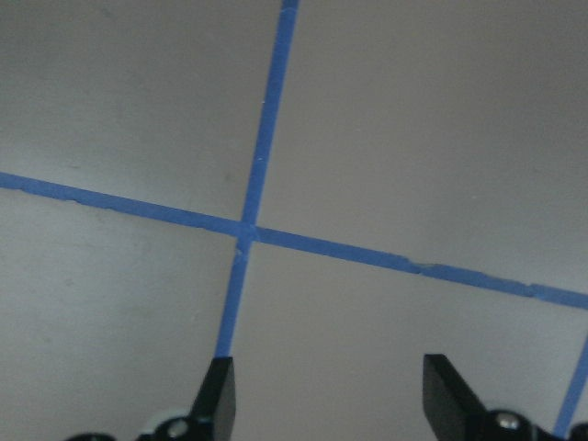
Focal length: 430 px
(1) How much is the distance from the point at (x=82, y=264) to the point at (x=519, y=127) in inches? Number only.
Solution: 11.6
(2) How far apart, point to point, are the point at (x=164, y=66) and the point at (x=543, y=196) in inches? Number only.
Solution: 9.8
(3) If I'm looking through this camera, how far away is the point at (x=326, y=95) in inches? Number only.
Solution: 10.3
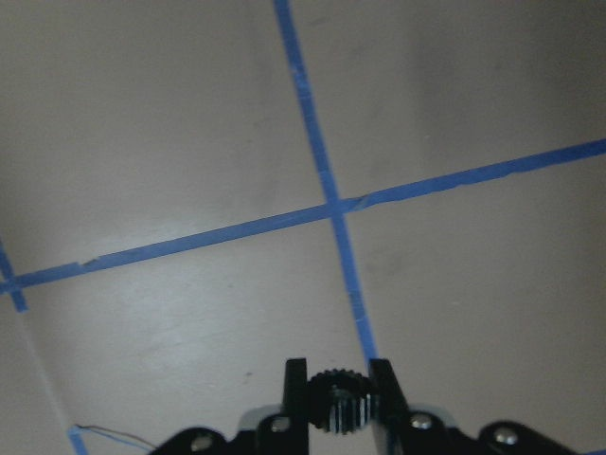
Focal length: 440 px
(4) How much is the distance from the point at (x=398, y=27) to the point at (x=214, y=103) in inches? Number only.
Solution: 5.0
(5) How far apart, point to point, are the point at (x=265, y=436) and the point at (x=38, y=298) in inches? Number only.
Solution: 11.4
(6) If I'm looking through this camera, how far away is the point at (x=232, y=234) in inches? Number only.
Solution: 12.4
